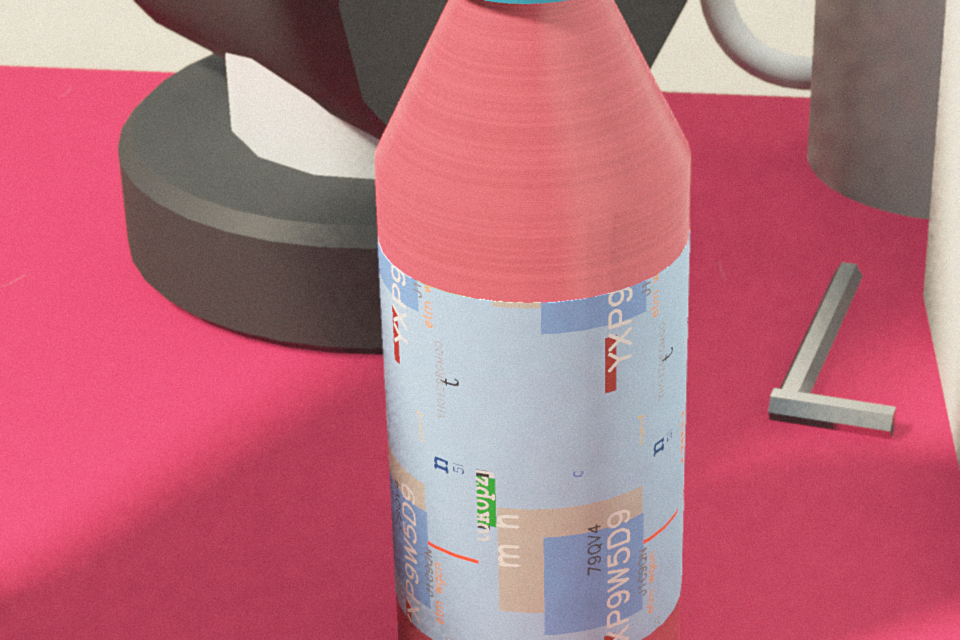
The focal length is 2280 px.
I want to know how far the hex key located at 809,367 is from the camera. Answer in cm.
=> 53.2 cm.
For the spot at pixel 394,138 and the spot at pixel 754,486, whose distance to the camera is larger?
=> The spot at pixel 754,486.
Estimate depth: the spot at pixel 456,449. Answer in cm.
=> 40.2 cm.
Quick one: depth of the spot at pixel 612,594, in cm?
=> 41.6 cm.
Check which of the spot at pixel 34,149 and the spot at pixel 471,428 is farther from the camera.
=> The spot at pixel 34,149.
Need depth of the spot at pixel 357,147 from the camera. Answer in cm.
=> 55.8 cm.
